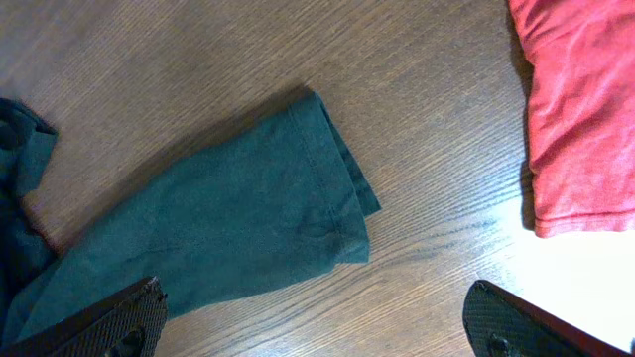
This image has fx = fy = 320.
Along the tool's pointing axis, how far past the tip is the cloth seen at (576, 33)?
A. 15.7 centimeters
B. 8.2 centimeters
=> A
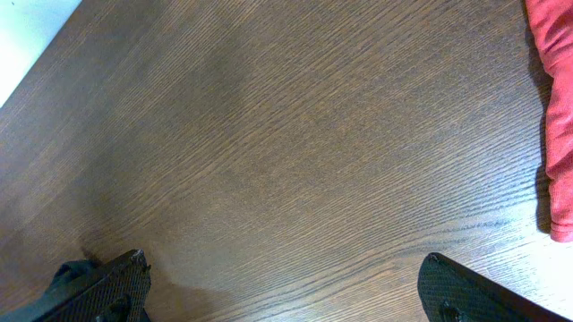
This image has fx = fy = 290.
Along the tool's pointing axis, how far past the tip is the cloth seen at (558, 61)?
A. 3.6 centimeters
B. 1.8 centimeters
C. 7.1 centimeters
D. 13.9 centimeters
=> D
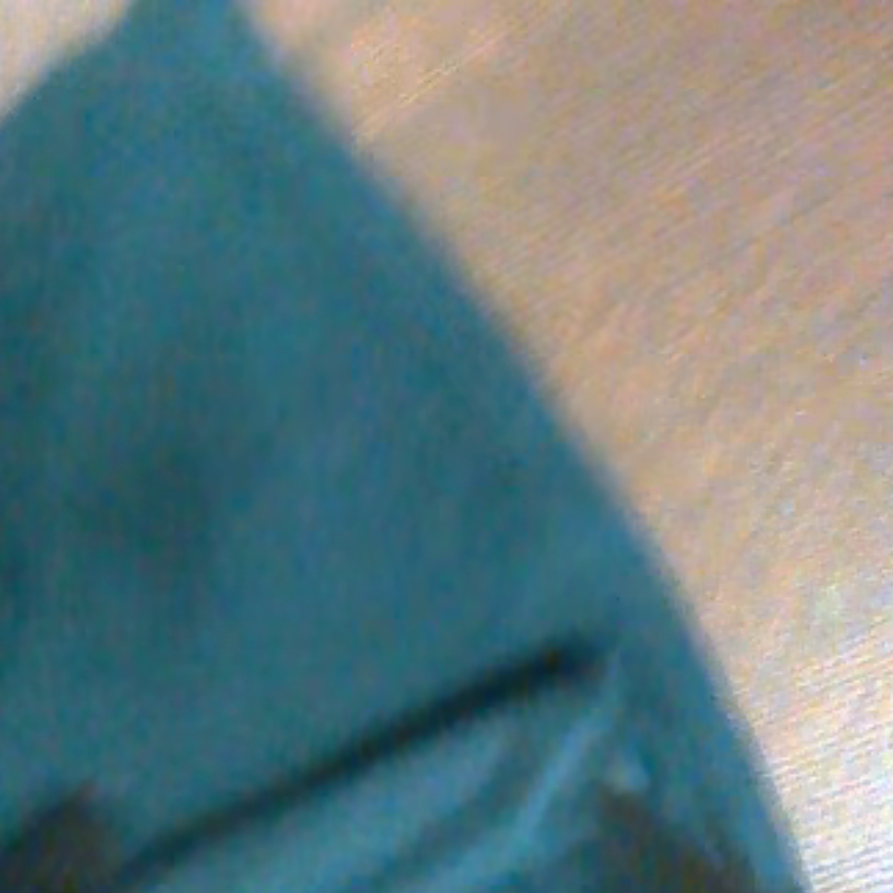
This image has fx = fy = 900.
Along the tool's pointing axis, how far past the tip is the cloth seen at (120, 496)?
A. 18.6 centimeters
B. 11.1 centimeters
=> A
